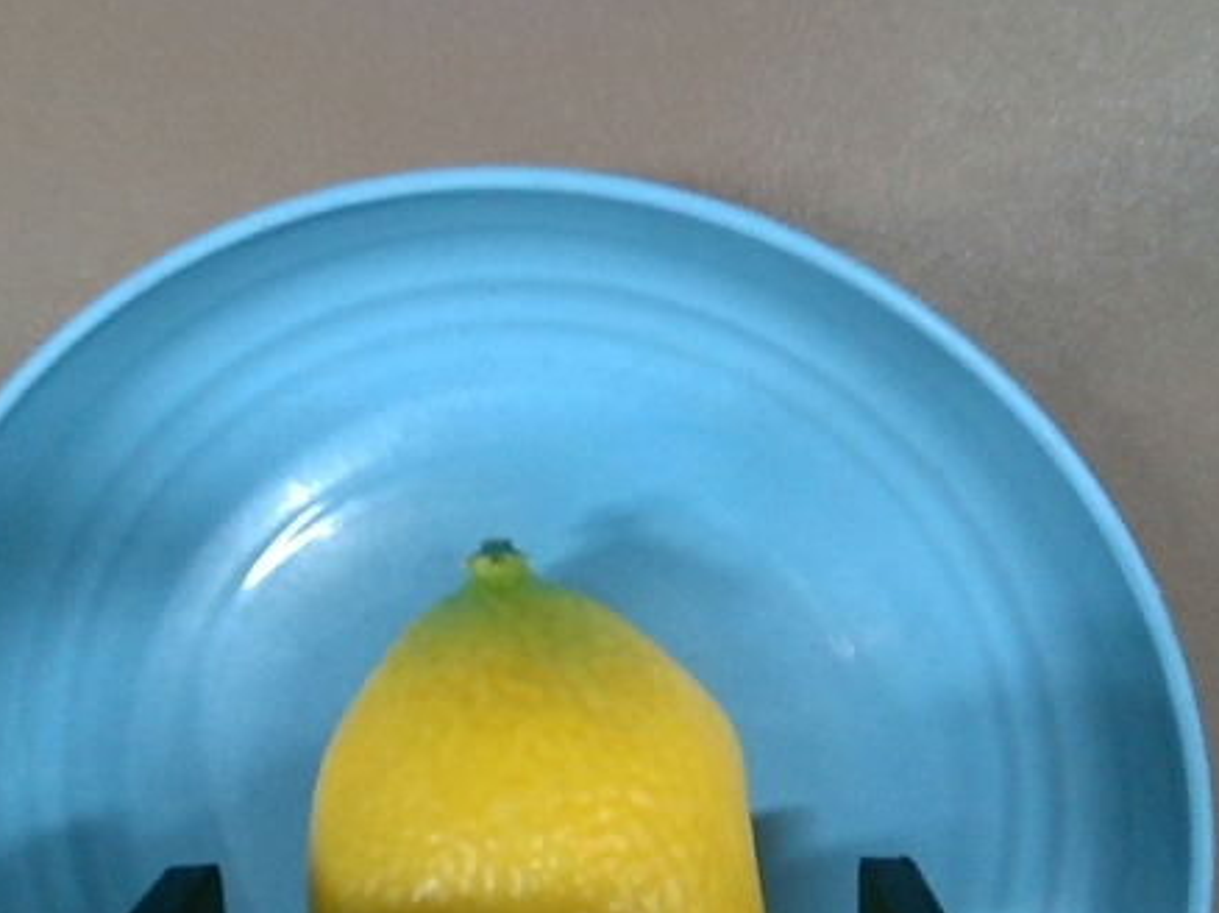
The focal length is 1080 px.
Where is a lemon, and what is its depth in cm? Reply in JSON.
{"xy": [546, 883], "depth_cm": 11.7}
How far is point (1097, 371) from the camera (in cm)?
16.6
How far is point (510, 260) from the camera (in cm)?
15.4
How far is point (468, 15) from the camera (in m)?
0.167
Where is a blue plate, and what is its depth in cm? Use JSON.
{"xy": [137, 535], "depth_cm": 16.8}
